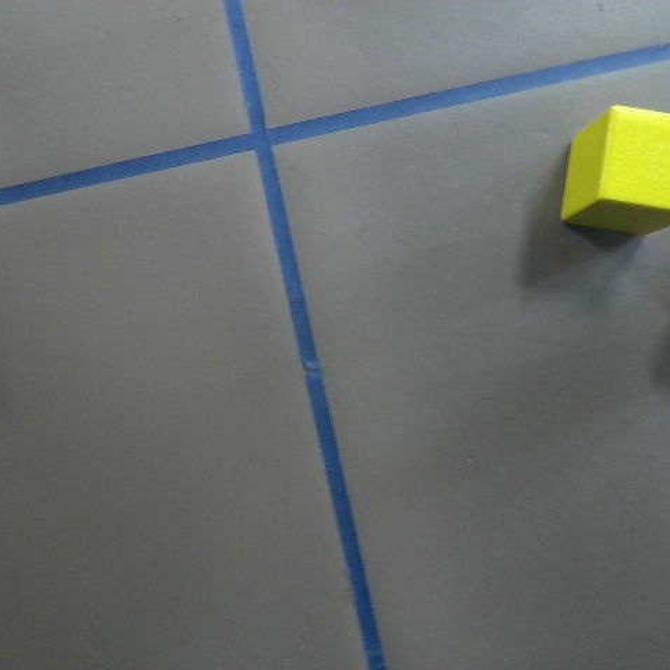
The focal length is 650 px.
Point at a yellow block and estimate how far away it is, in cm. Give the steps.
Pixel: (637, 168)
Edge pixels: (627, 232), (644, 109)
Size in pixels = sqrt((644 - 627)^2 + (232 - 109)^2) = 124 px
Physical size ≈ 6.5 cm
Distance from the camera = focal length * physical size / size in pixels = 650 * 6.5 / 124 = 34.1 cm
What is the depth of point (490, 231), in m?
0.37
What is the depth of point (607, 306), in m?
0.37
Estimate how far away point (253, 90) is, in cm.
37.4
